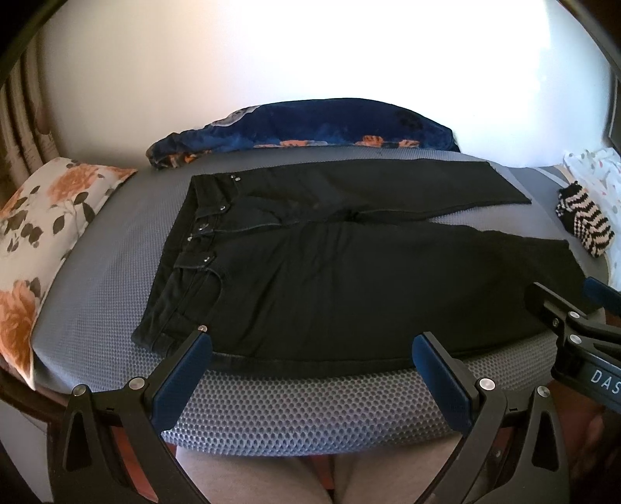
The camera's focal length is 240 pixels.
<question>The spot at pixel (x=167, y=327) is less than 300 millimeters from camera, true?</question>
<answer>Yes</answer>
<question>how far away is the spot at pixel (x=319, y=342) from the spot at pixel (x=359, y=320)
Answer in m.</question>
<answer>Around 0.045 meters</answer>
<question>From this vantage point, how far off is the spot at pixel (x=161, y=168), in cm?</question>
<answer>Around 51.0 centimeters</answer>
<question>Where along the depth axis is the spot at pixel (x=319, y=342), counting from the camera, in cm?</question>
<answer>Around 21.0 centimeters</answer>
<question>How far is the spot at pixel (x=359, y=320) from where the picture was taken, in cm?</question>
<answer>Around 22.3 centimeters</answer>
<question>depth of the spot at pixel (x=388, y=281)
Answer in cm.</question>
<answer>Around 25.1 centimeters</answer>
